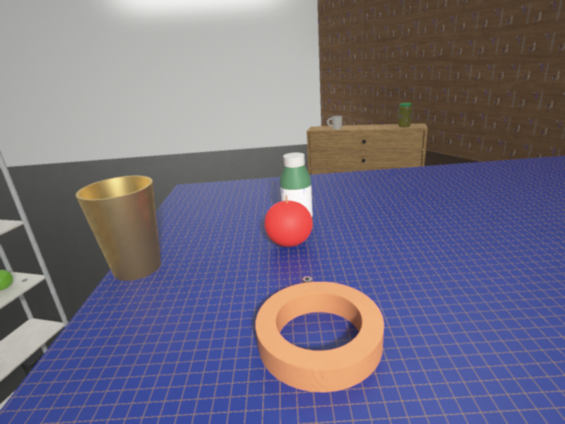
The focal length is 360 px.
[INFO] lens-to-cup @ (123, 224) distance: 40.3 cm
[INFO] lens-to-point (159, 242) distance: 53.0 cm
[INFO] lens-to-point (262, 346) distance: 29.4 cm
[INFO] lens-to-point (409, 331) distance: 32.6 cm
